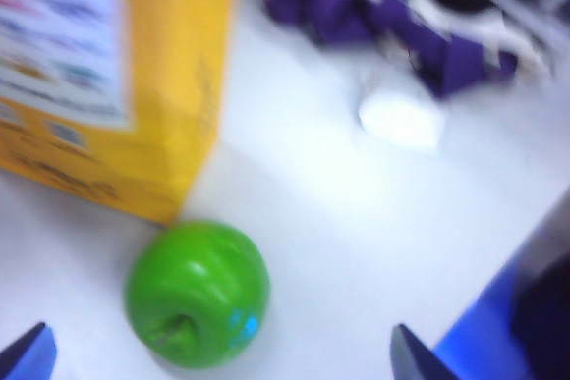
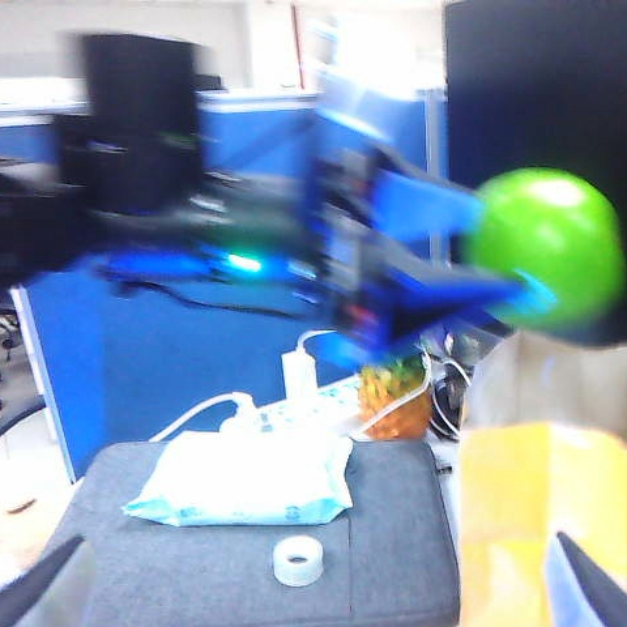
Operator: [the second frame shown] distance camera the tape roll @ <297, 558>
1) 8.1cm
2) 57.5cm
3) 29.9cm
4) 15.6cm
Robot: 2
